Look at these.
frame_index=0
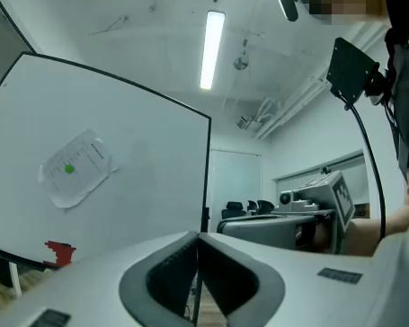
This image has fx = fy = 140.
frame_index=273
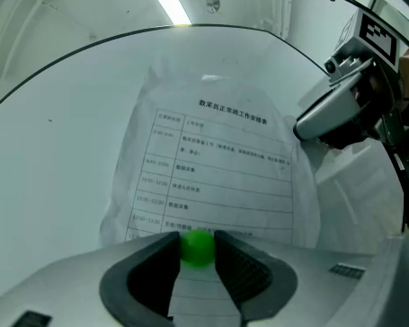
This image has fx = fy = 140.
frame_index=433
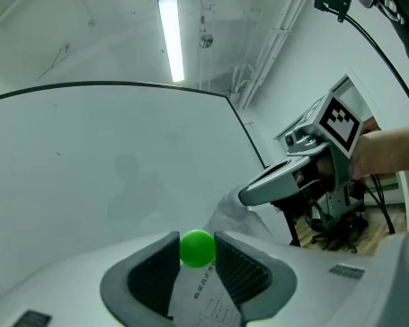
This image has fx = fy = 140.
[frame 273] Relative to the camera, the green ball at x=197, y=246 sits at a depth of 11 cm.
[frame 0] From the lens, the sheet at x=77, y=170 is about 39 cm away.
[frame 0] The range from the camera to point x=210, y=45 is 138 cm.
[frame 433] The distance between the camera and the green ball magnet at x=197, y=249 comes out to 11 cm.
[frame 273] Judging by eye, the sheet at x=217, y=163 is 14 cm from the camera.
